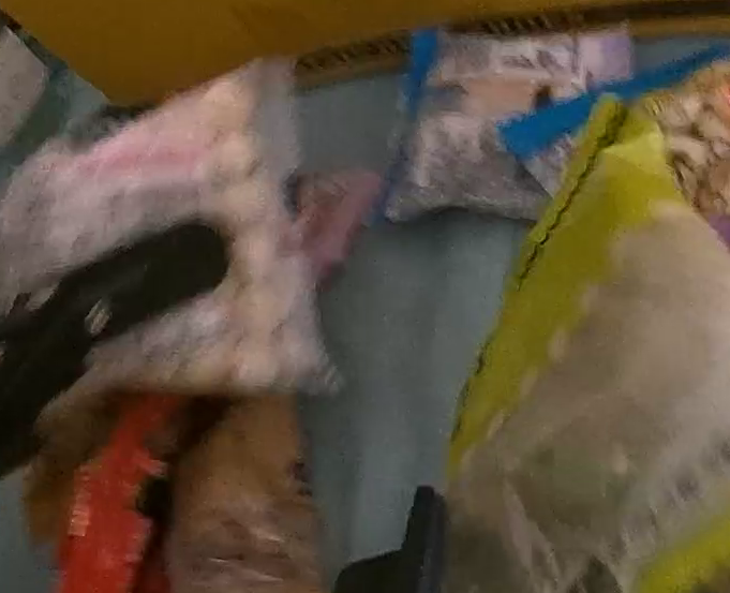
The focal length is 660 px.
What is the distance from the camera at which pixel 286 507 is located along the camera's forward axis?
16.4 centimetres

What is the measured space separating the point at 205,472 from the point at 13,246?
0.264 feet

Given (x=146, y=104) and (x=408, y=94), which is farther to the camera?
(x=146, y=104)

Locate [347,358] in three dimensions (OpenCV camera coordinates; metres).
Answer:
(-0.005, 0.017, 0.185)

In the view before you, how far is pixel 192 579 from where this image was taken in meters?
0.151

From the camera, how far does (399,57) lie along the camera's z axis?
221 millimetres

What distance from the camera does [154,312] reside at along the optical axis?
138 mm

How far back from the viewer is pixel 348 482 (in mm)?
168

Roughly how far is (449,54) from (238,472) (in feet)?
0.424

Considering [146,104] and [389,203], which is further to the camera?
[146,104]

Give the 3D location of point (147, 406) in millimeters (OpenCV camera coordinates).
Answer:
(-58, 28, 165)

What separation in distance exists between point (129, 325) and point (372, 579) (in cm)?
7.5

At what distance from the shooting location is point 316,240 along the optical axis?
202 mm

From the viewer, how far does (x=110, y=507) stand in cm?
15.6

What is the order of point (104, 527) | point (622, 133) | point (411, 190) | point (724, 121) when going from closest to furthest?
point (622, 133), point (724, 121), point (104, 527), point (411, 190)

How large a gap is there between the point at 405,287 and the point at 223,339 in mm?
58

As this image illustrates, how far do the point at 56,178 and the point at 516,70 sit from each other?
0.127m

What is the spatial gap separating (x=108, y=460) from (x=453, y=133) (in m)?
0.126

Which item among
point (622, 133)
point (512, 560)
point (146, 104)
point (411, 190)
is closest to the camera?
point (512, 560)

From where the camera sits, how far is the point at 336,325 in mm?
193

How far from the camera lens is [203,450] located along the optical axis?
16.7cm

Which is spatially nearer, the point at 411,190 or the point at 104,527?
the point at 104,527

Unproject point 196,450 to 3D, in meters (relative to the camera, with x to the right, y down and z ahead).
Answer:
(-0.046, 0.040, 0.168)
